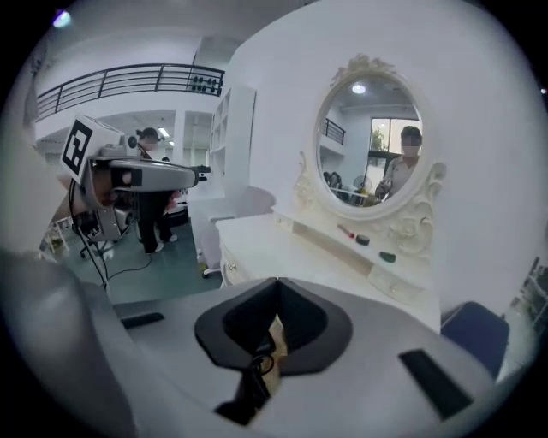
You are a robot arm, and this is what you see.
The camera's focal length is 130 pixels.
How far into the scene is point (318, 242), counting from the camera? [cm]
roughly 55.7 cm
What's the straight distance from point (277, 244) over to point (383, 292)? [cm]
roughly 40.8 cm
Estimate, in the real 3D scene, the distance from point (369, 165) to point (346, 143). [cm]
roughly 14.3 cm
